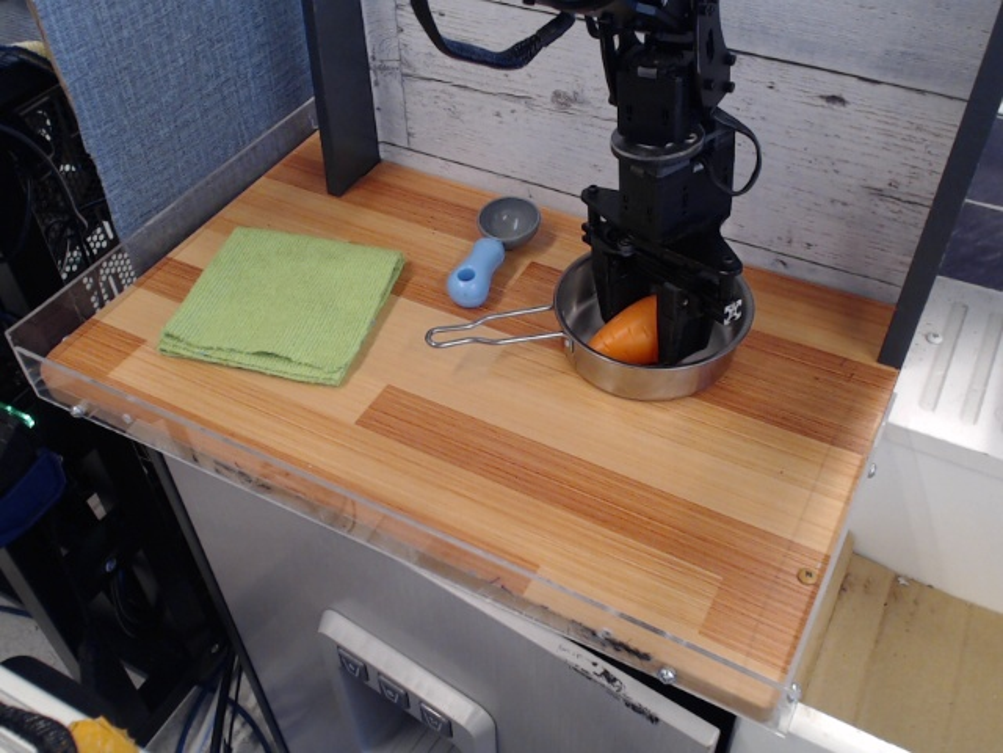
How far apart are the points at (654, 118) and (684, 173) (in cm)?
3.1
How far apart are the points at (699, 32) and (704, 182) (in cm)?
7.8
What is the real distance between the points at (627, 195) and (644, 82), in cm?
5.7
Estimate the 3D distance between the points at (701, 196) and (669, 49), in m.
0.067
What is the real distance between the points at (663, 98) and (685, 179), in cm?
4.2
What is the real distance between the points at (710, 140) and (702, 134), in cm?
0.6
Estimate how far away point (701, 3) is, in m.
0.360
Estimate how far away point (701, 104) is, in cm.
39.4
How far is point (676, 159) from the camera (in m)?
0.403
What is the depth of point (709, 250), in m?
0.424
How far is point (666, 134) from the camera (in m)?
0.401
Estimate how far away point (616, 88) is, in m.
0.413
